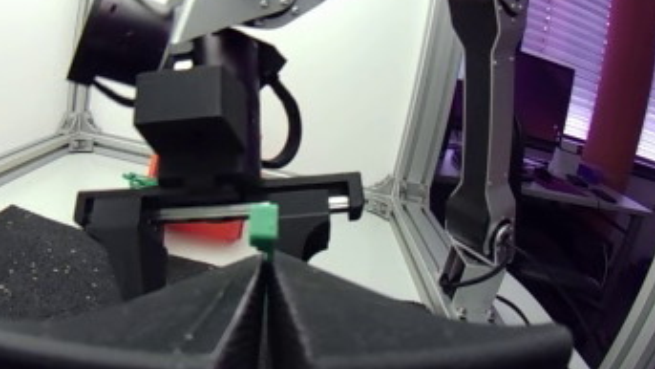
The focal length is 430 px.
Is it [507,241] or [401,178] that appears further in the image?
[401,178]

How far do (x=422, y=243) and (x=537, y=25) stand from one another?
7.846ft

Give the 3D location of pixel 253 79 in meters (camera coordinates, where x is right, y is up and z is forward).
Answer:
(-0.044, 0.062, 0.249)

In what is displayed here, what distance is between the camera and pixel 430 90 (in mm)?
827

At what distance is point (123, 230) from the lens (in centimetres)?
20.8

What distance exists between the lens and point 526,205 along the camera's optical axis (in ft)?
5.684

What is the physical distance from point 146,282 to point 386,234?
0.617 m

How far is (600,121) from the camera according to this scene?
6.714 ft

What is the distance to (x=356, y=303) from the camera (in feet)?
0.218

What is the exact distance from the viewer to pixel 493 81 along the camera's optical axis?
421 millimetres

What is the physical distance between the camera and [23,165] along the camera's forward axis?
63.6 centimetres

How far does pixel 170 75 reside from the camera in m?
0.178

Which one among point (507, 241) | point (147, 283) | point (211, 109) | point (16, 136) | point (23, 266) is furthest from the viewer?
point (16, 136)

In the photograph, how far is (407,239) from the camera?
719 mm

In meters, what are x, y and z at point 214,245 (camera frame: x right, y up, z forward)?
(-0.158, -0.089, 0.596)

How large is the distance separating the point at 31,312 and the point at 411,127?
72.4 centimetres

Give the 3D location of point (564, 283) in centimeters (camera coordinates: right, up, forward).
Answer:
(58.1, -24.9, 92.6)

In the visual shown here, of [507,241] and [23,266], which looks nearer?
[23,266]

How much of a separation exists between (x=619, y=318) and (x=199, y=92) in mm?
2617

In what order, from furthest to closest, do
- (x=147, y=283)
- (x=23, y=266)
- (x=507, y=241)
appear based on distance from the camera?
1. (x=507, y=241)
2. (x=23, y=266)
3. (x=147, y=283)

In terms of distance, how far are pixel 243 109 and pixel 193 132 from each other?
0.031 meters

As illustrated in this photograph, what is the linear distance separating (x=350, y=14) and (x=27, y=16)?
0.618 m

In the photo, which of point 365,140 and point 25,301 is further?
point 365,140
